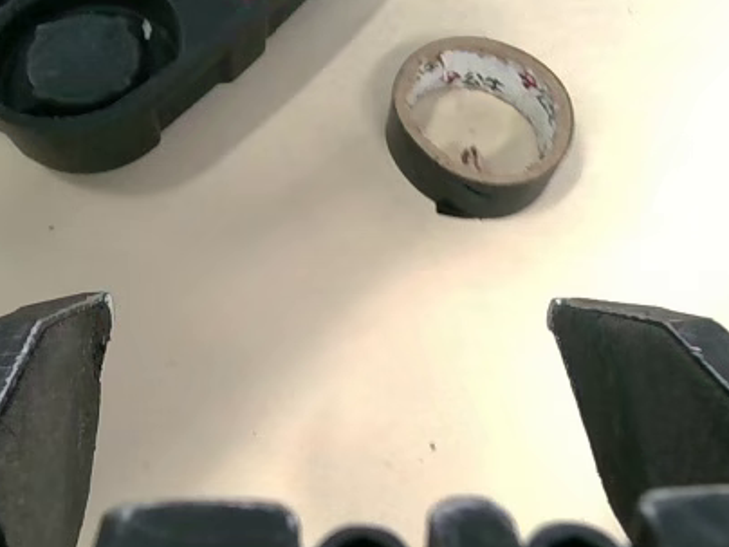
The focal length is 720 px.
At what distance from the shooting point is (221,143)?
0.704 feet

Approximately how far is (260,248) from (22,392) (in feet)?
0.452

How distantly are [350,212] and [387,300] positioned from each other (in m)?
0.029

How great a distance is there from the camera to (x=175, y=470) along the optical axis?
0.175 meters

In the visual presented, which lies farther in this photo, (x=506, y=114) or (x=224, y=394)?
(x=506, y=114)

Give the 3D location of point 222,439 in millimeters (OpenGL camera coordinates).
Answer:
(-36, -42, -180)

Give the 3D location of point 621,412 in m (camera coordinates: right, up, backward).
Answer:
(0.031, -0.017, -0.090)

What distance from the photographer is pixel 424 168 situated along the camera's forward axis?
0.206 meters

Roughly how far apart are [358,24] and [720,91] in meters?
0.113

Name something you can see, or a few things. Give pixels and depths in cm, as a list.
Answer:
- tape roll (482, 127): 21.7 cm

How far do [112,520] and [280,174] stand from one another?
0.169m

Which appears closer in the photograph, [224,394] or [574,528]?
[574,528]

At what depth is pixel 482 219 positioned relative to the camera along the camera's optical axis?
212 millimetres

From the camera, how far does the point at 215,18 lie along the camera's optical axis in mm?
202

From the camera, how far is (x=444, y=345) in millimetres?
195

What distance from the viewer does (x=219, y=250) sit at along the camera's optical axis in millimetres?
200

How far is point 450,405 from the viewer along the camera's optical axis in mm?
189

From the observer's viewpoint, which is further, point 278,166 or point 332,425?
point 278,166
